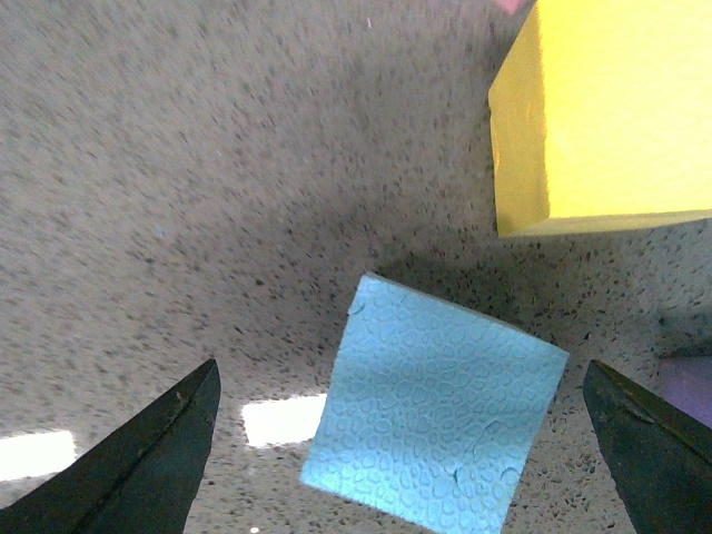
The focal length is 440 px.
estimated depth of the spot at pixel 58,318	18.5 cm.
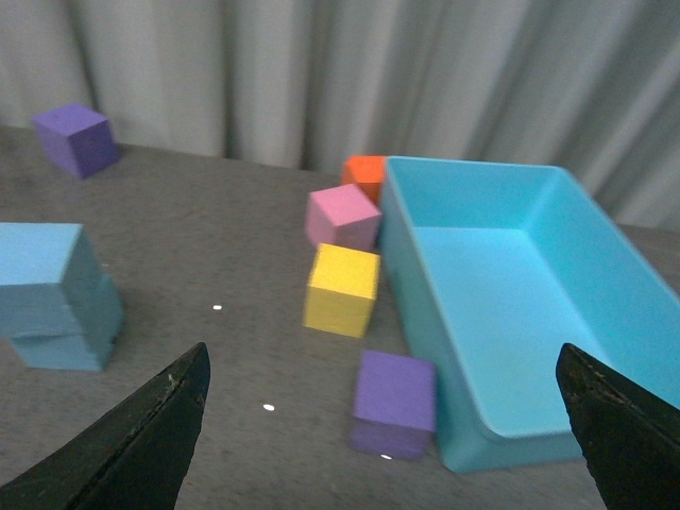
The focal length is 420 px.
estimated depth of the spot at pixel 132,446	7.1 cm.
